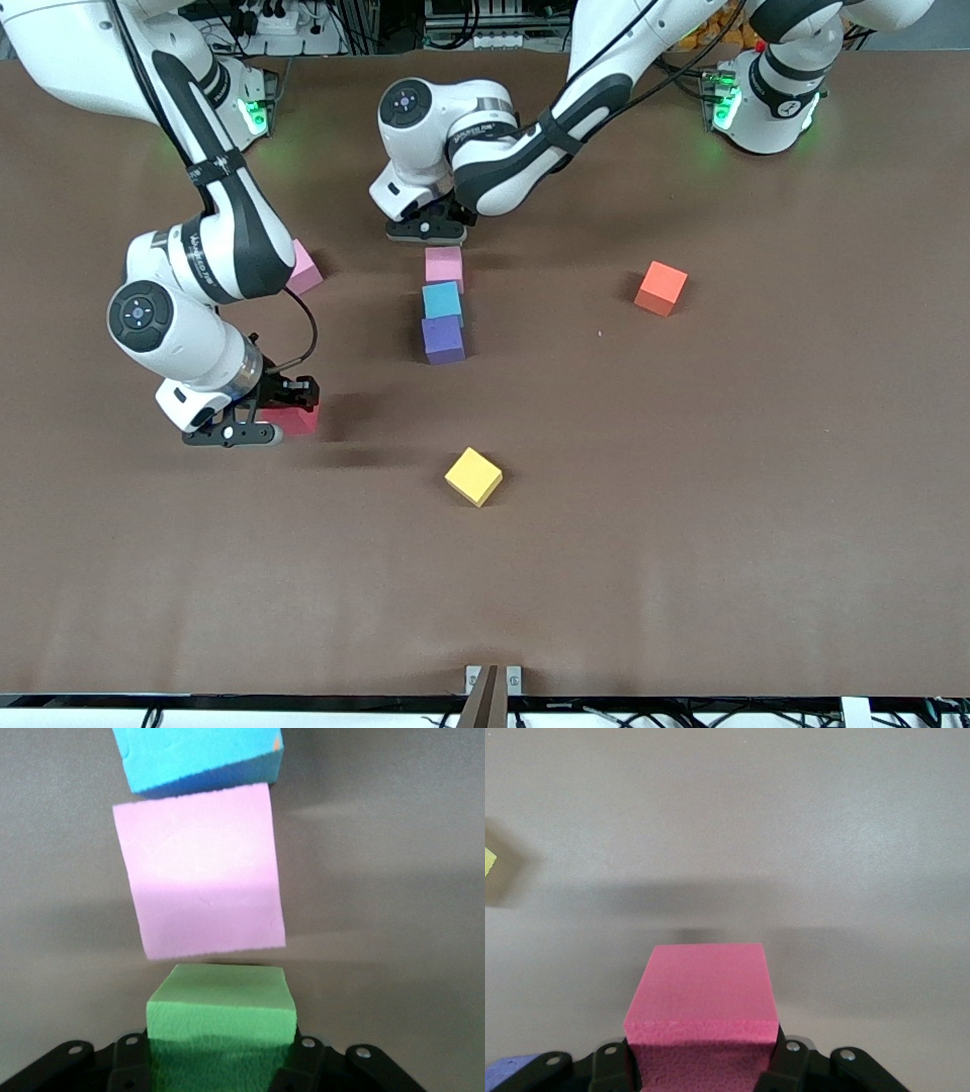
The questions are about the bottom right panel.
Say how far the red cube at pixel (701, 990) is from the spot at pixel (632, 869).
17.0 centimetres

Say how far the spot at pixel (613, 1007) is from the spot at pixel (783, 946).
17.3 centimetres

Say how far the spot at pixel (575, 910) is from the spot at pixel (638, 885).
6.8 centimetres

